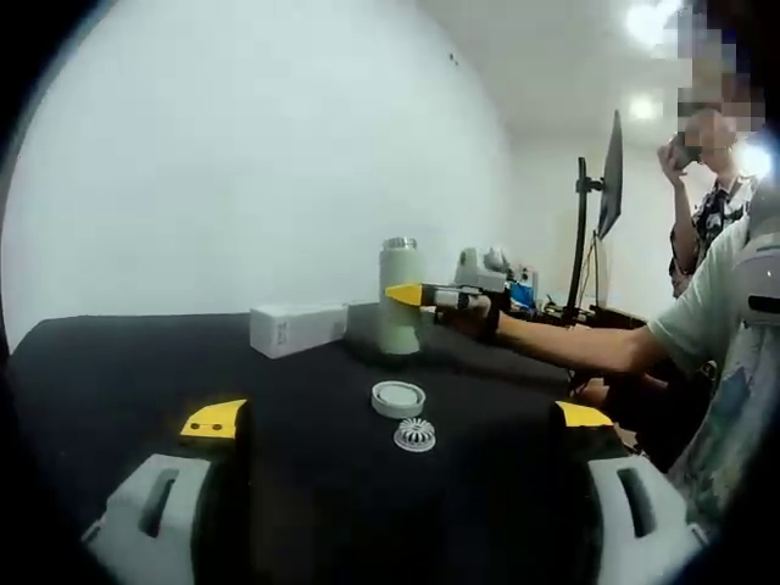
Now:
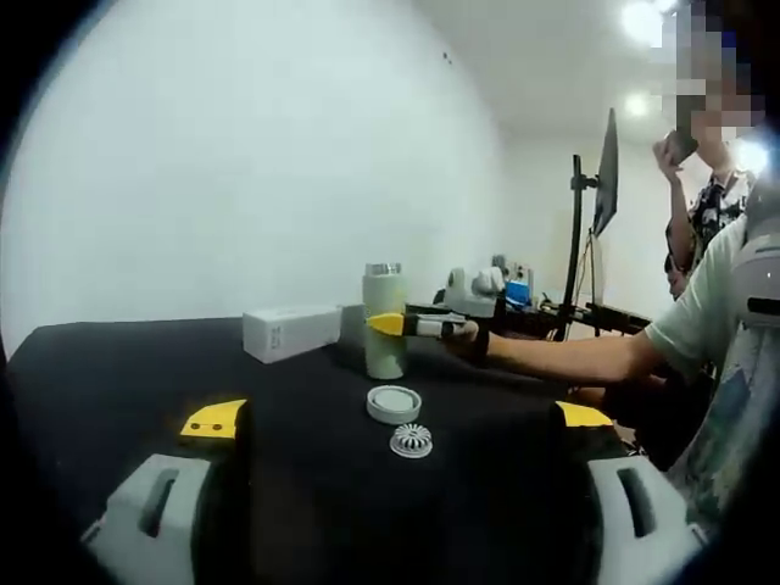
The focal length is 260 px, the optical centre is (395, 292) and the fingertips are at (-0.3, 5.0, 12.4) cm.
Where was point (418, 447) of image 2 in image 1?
[422, 441]
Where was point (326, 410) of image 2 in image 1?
[332, 404]
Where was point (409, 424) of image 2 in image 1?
[413, 419]
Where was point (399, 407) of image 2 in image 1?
[403, 402]
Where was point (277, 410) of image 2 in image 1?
[279, 408]
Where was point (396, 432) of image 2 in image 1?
[400, 426]
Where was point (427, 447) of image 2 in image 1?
[430, 441]
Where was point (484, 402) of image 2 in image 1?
[487, 398]
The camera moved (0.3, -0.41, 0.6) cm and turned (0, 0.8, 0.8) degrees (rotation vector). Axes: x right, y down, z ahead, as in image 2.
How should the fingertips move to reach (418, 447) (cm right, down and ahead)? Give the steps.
Same point in image 1: (422, 441)
Lens distortion: too large to triangulate
Depth by eye ≈ 20.8 cm
Right of the camera ≈ 2.1 cm
Down from the camera ≈ 14.3 cm
From the fingertips = (right, down, depth) − fingertips = (2.1, 14.3, 20.8) − (-0.3, 5.0, 12.4) = (2.4, 9.3, 8.4) cm
Between the fingers? no
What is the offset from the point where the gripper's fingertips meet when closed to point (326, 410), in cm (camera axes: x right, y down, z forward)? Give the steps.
Same point in image 1: (332, 404)
Lens distortion: small
With the camera's turn undone = (332, 404) rotated by (0, -0.8, -0.8) degrees = (330, 405)
Parallax in y = 405 − 410 = -5 px, too small to triangulate
Depth by eye ≈ 26.4 cm
Right of the camera ≈ -7.8 cm
Down from the camera ≈ 13.3 cm
From the fingertips = (right, down, depth) − fingertips = (-7.8, 13.3, 26.4) − (-0.3, 5.0, 12.4) = (-7.5, 8.3, 14.0) cm
Between the fingers? no
